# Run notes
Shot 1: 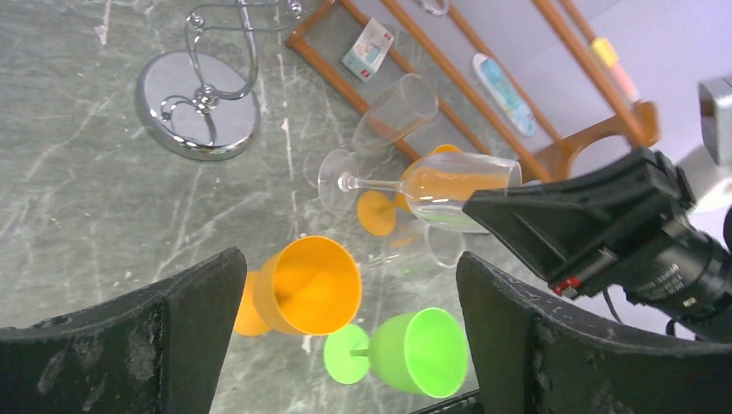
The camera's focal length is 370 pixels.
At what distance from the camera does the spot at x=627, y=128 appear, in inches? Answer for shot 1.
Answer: 21.5
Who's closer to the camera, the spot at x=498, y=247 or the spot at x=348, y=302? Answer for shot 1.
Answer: spot at x=348, y=302
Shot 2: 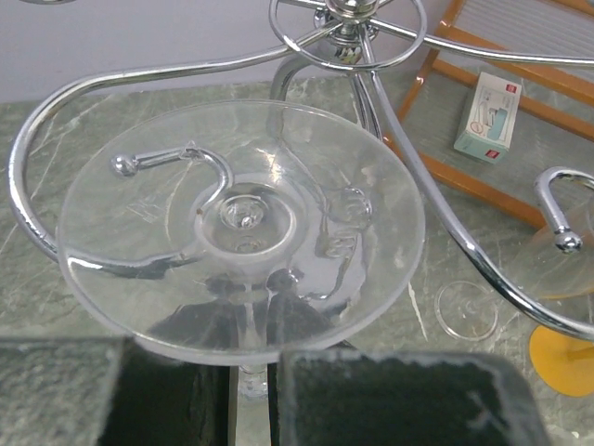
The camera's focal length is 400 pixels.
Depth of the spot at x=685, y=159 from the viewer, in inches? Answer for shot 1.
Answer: 8.9
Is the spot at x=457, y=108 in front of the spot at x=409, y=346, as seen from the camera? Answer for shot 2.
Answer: No
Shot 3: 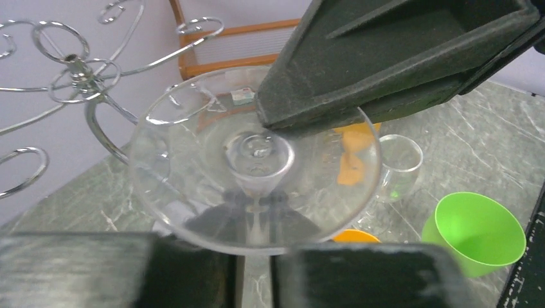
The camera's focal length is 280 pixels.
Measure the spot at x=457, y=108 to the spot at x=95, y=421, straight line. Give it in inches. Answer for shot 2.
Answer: 23.4
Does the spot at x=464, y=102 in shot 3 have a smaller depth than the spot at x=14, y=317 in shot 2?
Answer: No
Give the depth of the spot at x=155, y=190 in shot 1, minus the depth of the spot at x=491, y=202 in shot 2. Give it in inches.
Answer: -2.7
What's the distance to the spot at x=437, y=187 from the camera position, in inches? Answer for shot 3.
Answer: 19.8
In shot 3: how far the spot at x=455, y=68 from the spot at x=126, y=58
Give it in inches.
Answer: 23.5
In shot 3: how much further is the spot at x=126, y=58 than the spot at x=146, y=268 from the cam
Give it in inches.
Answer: 19.9
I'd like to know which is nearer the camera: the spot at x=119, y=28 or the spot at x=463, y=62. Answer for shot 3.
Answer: spot at x=463, y=62
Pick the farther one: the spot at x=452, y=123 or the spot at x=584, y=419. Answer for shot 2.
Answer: spot at x=452, y=123
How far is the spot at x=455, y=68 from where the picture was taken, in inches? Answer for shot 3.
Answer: 3.5
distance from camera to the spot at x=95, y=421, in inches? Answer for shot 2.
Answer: 1.2
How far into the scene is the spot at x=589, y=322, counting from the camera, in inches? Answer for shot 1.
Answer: 3.0
